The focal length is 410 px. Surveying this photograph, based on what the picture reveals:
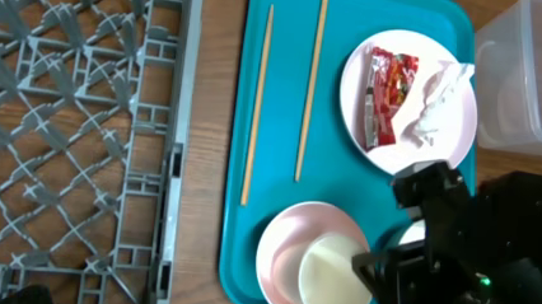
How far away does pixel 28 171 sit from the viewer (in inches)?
14.76

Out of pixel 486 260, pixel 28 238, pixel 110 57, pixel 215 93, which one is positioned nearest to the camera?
pixel 486 260

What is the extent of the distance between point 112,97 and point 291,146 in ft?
0.650

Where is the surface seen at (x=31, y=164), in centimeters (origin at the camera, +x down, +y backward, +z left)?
(1.2, -37.7, 22.5)

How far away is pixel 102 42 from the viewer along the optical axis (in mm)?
422

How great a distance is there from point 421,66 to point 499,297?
14.63 inches

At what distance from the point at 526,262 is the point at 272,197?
28.7 centimetres

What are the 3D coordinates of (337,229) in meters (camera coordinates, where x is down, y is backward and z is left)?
(0.079, -0.421, -0.067)

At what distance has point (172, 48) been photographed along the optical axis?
43.7 cm

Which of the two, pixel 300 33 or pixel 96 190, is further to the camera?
pixel 300 33

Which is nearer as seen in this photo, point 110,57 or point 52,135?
point 52,135

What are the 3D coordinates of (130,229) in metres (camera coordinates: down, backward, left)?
(0.076, -0.396, 0.137)

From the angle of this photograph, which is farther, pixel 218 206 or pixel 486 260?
pixel 218 206

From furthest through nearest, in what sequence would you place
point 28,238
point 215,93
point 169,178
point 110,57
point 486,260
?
point 215,93, point 110,57, point 28,238, point 169,178, point 486,260

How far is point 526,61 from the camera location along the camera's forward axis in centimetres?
46.4

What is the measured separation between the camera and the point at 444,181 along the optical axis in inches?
11.95

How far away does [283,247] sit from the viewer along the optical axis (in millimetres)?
415

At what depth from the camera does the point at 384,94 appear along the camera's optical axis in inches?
19.25

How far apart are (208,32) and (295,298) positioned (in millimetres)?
301

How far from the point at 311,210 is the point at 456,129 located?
0.232m

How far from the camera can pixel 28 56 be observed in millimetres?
396

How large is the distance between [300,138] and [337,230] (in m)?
0.113

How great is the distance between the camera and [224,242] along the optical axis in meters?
0.415
